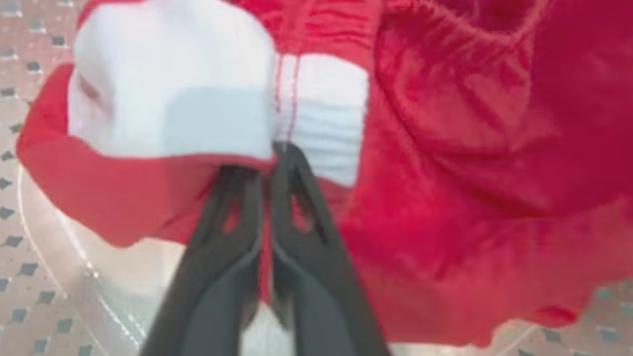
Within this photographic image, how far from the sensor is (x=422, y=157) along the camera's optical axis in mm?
207

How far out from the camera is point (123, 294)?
22.4 cm

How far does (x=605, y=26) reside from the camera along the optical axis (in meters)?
0.202

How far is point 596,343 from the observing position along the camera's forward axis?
0.712 feet

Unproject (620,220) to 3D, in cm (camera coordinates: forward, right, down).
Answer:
(19.8, 9.9, 1.3)

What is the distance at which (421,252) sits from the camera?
0.210m

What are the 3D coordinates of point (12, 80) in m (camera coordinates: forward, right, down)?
(0.159, -0.091, -0.029)

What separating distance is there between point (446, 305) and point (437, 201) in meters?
0.036

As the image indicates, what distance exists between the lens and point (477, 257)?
0.209 meters

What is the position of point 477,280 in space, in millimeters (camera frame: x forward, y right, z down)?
(208, 56, 35)

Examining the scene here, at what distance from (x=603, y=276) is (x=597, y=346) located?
28 millimetres

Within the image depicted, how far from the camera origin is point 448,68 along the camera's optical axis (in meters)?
0.197

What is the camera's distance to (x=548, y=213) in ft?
0.691

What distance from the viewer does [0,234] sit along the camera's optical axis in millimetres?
181

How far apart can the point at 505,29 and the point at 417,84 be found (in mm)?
37
